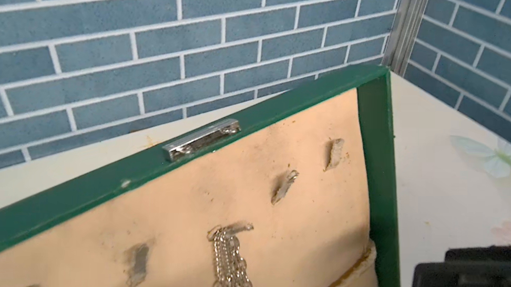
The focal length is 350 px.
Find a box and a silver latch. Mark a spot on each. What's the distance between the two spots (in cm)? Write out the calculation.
Box: at (100, 247), depth ≈ 12.6 cm
Silver latch: at (202, 137), depth ≈ 13.6 cm
Gap in the image plane ≈ 5.0 cm
Depth gap = 13.6 - 12.6 = 1.0 cm
Straight-line distance = √(gap in the image plane² + depth gap²) = √(5.0² + 1.0²) = 5.1 cm
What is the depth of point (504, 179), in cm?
43.7
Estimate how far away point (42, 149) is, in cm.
45.0
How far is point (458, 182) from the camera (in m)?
0.43
